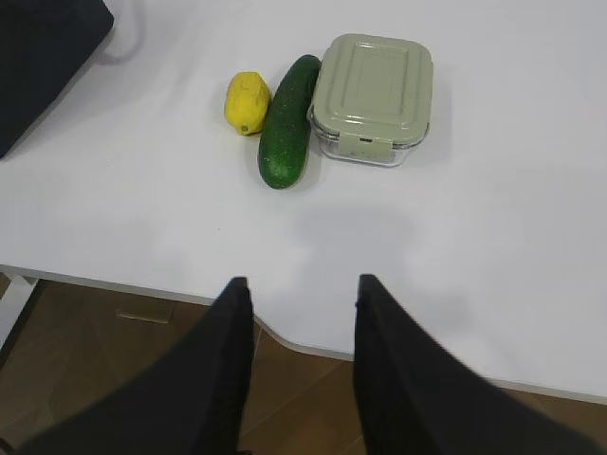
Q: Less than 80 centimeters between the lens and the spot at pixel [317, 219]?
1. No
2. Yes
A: 2.
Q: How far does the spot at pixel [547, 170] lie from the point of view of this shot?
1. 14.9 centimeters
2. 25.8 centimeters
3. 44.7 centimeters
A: 3.
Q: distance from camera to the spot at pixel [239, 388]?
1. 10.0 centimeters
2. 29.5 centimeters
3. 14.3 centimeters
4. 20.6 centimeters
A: 1.
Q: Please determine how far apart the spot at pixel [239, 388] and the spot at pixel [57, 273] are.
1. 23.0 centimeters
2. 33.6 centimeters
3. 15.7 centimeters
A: 2.
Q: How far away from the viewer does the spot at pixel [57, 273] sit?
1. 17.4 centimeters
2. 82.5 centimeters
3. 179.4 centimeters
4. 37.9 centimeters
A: 4.
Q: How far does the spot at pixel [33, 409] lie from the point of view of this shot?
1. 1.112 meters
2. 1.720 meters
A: 1.
